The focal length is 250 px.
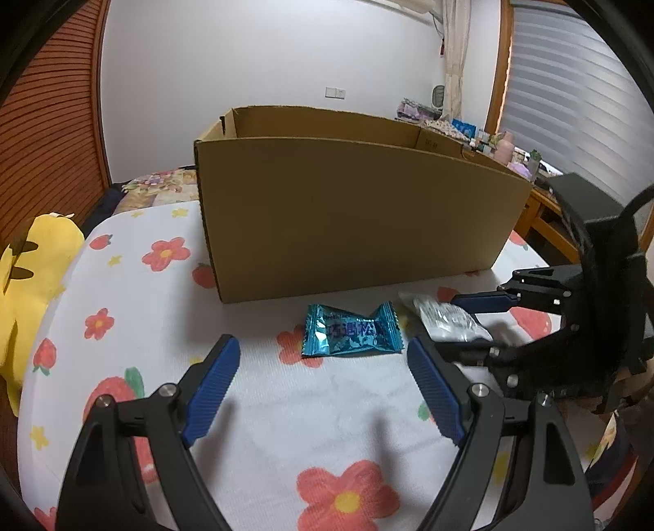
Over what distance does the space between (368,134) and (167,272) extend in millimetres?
328

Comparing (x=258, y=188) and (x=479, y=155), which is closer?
(x=258, y=188)

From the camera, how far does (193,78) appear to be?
122.2 centimetres

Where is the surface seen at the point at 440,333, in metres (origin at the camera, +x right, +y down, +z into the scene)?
(0.086, 0.047, 0.169)

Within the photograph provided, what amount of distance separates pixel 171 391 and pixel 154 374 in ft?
0.287

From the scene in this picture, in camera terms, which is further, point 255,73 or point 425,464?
point 255,73

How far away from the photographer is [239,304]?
18.5 centimetres

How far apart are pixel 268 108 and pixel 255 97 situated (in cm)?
169.4

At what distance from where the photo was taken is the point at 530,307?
153mm

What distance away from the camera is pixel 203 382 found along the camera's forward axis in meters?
0.076

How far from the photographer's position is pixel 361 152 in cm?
12.7

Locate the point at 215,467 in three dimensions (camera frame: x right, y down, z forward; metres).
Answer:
(-0.058, 0.105, 0.093)

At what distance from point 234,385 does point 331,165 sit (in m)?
0.140

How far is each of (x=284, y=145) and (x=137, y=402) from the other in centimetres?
13.1

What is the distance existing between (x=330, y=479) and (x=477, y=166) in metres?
0.225

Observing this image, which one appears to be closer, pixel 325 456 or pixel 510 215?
pixel 325 456

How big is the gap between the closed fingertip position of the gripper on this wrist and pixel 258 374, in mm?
53

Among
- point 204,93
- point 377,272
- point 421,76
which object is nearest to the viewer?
point 377,272

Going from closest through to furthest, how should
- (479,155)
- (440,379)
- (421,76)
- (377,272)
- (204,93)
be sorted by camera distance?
(440,379), (377,272), (479,155), (204,93), (421,76)

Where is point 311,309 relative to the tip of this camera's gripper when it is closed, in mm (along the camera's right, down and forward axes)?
(-9, -8, 44)

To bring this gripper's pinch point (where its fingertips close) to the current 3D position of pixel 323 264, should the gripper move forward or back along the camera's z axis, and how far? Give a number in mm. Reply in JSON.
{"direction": "forward", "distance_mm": 49}

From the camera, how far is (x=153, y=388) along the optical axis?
0.119 meters

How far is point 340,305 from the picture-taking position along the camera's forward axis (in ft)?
0.643

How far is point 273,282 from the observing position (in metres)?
0.179

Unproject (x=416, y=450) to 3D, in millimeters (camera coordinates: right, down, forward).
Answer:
(54, 106, 113)

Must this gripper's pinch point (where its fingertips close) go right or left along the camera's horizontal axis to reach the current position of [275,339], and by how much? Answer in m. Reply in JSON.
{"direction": "left", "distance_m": 0.034}

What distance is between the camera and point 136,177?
152.2 cm
